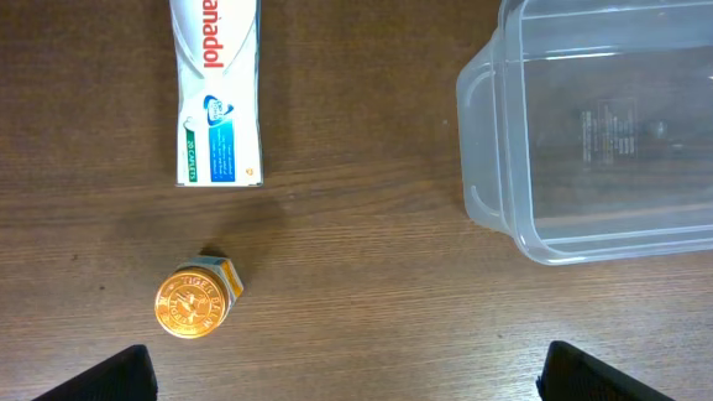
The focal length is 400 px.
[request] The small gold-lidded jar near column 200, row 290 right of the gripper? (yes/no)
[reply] no
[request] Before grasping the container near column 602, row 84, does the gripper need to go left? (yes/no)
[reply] no
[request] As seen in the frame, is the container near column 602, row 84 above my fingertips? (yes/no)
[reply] yes
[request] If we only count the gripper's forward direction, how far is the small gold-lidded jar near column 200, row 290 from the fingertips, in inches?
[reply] 4.4 in
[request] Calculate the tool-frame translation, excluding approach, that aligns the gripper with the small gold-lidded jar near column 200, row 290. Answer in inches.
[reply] 3.3 in left; 2.3 in down
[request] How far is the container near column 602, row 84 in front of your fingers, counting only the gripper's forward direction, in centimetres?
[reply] 23.0 cm
